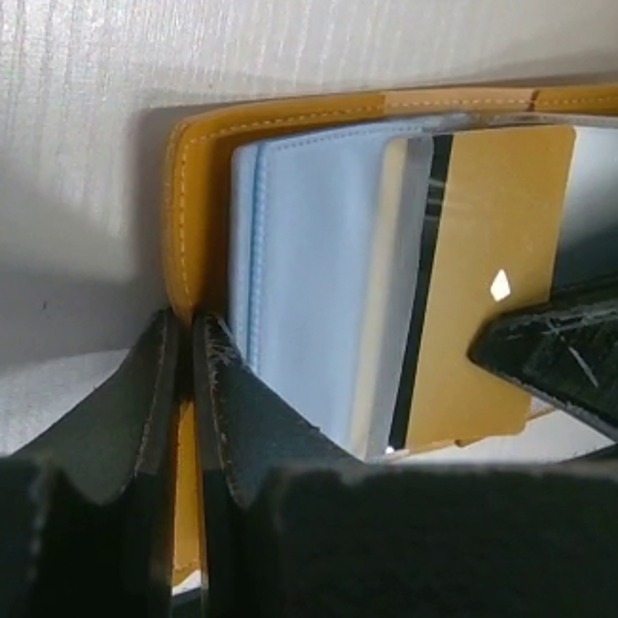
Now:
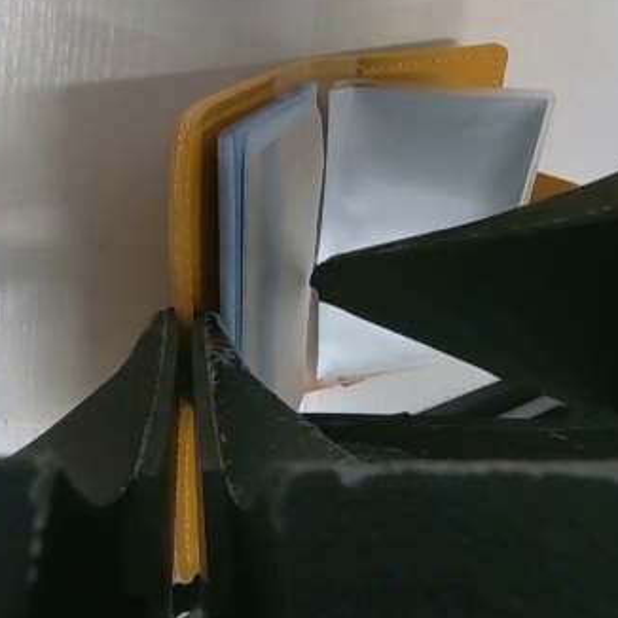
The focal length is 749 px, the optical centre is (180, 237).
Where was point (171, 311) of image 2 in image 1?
on the gripper
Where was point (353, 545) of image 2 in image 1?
on the gripper
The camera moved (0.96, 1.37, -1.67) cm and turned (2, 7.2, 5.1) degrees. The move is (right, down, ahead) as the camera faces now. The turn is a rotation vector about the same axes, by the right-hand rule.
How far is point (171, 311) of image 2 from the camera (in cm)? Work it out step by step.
Match in image 1: it moves with the camera, so can't triangulate
Depth by eye ≈ 14.3 cm
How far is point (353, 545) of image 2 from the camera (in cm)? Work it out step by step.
Match in image 1: it moves with the camera, so can't triangulate
Depth by eye ≈ 3.1 cm
